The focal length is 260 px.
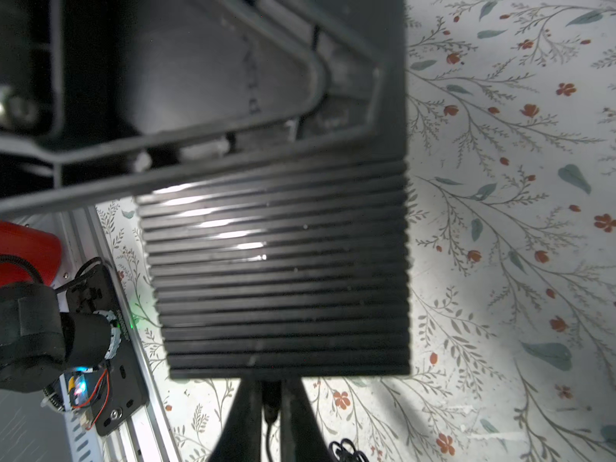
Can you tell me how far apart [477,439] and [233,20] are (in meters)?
0.32

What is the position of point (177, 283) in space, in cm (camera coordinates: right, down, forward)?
(-3.2, 1.2, 6.0)

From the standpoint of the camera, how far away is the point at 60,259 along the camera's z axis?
369mm

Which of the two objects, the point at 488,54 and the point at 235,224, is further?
the point at 488,54

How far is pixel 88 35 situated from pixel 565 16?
49.6cm

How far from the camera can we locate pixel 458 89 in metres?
0.34

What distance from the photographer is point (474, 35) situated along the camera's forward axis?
1.180 feet

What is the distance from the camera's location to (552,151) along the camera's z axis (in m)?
0.30

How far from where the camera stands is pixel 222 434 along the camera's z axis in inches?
2.39

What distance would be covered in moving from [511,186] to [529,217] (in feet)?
0.11

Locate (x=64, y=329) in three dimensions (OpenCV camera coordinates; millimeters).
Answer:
(-272, 104, 255)

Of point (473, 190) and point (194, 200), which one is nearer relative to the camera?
point (194, 200)

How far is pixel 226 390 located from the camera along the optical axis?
28.0 cm

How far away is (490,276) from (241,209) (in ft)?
0.96

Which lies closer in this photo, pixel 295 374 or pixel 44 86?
pixel 44 86

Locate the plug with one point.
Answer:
[270, 399]

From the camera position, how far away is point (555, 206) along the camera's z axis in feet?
0.94

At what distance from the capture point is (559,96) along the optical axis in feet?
1.05
